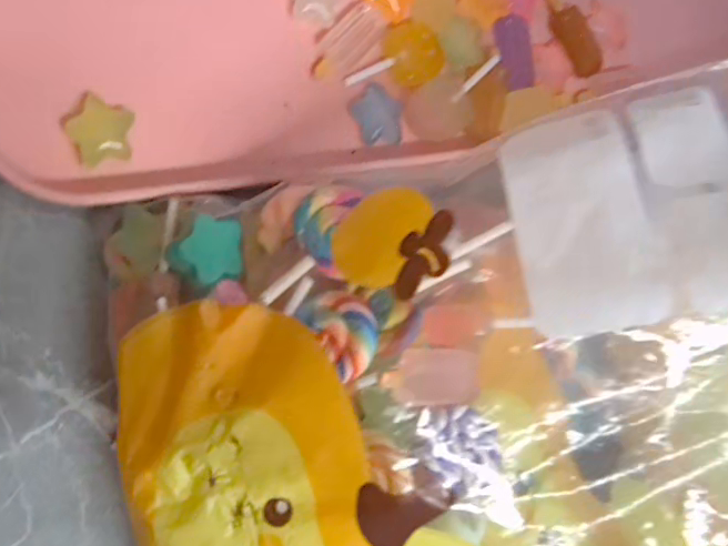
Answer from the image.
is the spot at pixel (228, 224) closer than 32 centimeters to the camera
Yes.
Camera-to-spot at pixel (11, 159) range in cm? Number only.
21
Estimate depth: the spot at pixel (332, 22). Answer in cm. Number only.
27
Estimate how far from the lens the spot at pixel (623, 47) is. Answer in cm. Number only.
33
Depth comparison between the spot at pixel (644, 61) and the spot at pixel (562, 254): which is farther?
spot at pixel (644, 61)
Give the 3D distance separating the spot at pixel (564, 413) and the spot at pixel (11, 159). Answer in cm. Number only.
16
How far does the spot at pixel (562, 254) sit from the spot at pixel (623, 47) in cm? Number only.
18
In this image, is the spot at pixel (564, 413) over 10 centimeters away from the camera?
Yes.
